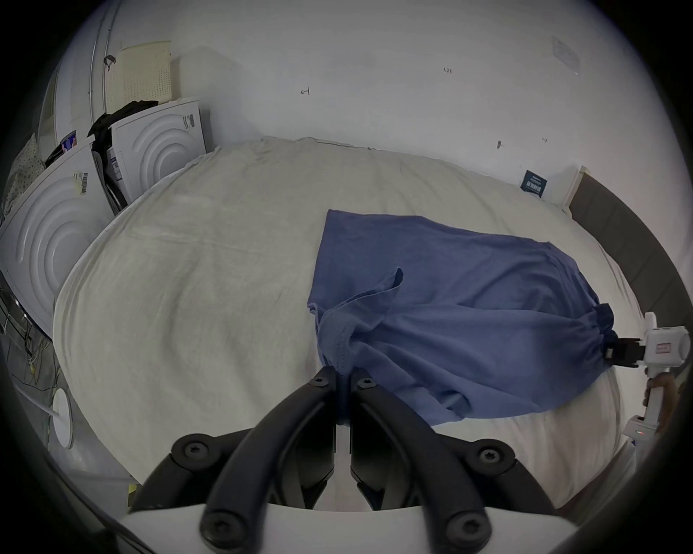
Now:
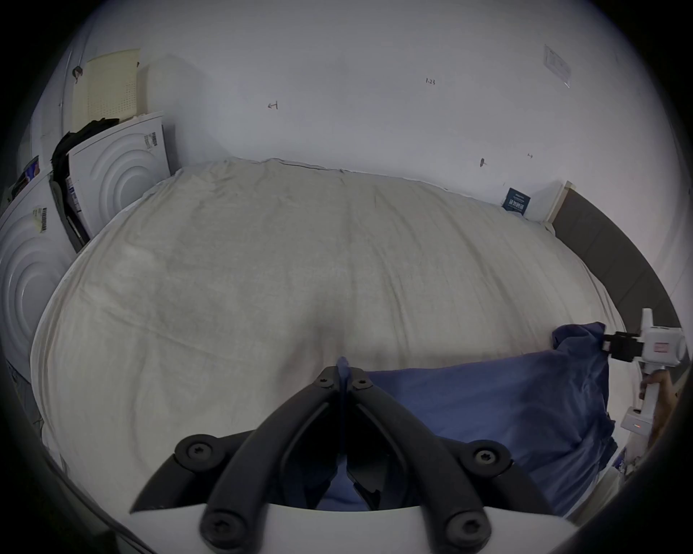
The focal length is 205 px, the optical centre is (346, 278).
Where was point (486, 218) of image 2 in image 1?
[502, 191]
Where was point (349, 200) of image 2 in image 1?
[378, 166]
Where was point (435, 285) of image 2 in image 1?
[453, 223]
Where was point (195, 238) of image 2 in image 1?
[246, 186]
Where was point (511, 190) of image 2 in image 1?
[528, 173]
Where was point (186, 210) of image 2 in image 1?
[233, 170]
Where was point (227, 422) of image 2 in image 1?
[276, 299]
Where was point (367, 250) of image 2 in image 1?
[395, 196]
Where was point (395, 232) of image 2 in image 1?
[418, 188]
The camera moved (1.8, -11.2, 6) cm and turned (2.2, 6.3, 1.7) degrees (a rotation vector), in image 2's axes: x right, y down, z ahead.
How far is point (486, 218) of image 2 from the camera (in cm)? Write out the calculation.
Match in image 1: (502, 191)
Lens distortion: too large to triangulate
Depth: about 62.5 cm
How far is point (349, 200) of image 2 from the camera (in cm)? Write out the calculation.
Match in image 1: (378, 166)
Lens distortion: too large to triangulate
Depth: about 52.5 cm
